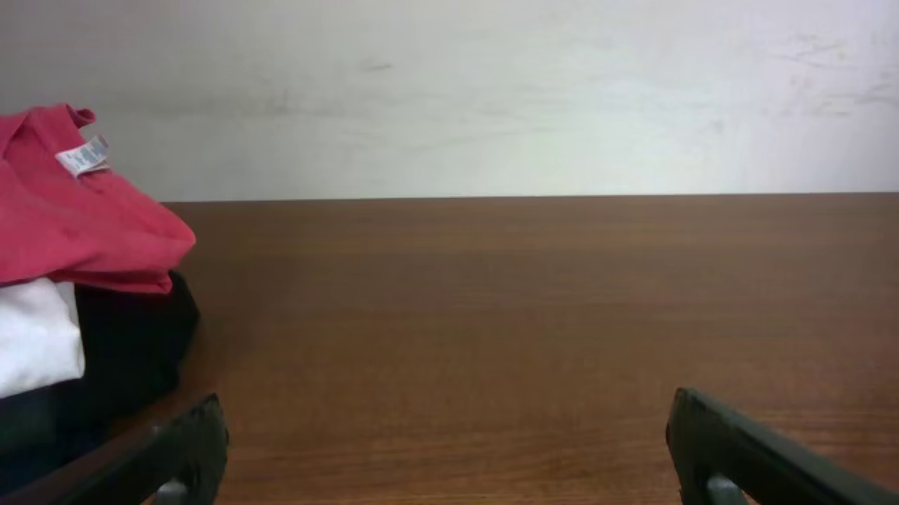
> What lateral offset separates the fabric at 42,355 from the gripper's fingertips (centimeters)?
21.4 cm to the left.
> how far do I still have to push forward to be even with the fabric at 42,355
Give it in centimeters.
11.8 cm.
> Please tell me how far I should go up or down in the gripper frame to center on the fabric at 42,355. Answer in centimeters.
8.0 cm down.
